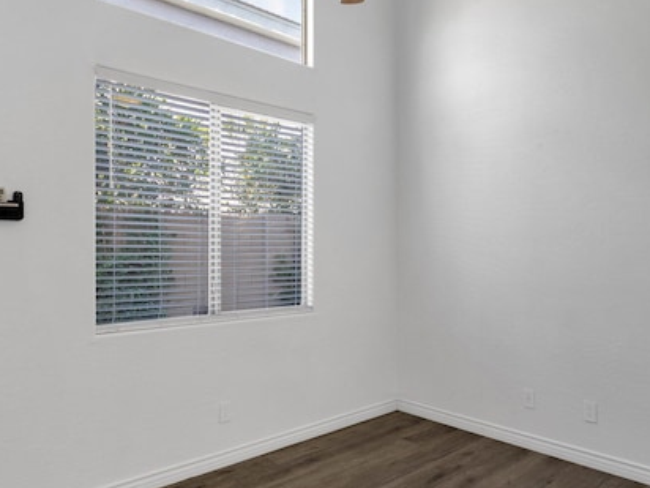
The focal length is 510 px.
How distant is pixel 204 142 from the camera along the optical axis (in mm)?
3198

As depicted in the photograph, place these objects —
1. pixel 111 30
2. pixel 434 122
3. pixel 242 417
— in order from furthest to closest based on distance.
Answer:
pixel 434 122
pixel 242 417
pixel 111 30

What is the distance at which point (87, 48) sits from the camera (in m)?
2.73

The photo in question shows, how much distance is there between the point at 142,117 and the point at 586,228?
8.82 feet

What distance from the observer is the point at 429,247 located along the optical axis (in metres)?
3.99

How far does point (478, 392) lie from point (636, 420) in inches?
42.1

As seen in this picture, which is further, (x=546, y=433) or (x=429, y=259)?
(x=429, y=259)

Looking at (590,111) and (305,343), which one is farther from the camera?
(305,343)

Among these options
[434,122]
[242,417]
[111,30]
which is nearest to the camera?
[111,30]

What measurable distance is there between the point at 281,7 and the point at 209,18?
61 cm

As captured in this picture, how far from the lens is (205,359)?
315 centimetres

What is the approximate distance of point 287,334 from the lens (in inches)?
140

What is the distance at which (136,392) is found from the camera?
2.89m

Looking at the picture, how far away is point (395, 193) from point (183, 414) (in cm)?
231

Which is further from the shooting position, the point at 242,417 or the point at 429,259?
the point at 429,259

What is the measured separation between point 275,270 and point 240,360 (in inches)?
25.6

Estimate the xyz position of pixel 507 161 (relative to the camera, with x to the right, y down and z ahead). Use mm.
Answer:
(1264, -568, 3443)

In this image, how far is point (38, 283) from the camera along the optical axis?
2598mm

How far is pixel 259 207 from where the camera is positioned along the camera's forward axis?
138 inches

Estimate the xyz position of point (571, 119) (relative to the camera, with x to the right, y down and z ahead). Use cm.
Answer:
(155, -78, 308)

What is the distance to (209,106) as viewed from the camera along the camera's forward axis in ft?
10.6

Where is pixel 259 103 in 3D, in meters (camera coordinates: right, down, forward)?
(-0.42, -0.92, 3.40)

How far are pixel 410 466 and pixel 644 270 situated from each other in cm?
181
